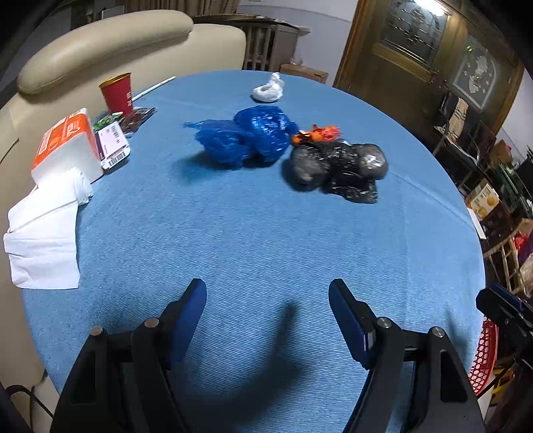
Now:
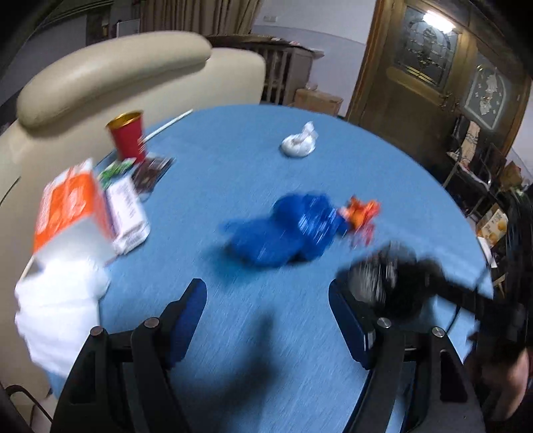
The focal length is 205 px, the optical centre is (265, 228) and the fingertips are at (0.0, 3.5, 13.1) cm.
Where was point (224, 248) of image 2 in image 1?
[194, 157]
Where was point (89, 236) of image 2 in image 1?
[81, 150]
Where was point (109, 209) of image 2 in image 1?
[98, 142]
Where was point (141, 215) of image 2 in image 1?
[125, 142]
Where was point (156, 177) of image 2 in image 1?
[140, 121]
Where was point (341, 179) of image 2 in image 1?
[308, 116]
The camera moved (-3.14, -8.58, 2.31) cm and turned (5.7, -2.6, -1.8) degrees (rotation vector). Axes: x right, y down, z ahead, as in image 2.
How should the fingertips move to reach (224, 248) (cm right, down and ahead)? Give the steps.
In image 1: (194, 157)
Lens distortion: too large to triangulate
Depth: about 21.7 cm
Right of the camera: about -4.5 cm
Down from the camera: about 2.1 cm
Offset = (right, down, depth) - fingertips = (-4.5, 2.1, 21.7) - (0.0, 3.5, 13.1) = (-4.5, -1.4, 8.6) cm
Between the fingers? no
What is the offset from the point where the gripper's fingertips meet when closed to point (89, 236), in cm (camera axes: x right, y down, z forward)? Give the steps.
In image 1: (81, 150)
Lens distortion: too large to triangulate
Depth: about 14.2 cm
Right of the camera: about -16.9 cm
Down from the camera: about 0.7 cm
Offset = (right, down, depth) - fingertips = (-16.9, 0.7, 14.2) - (0.0, 3.5, 13.1) = (-16.9, -2.8, 1.1) cm
Between the fingers? no
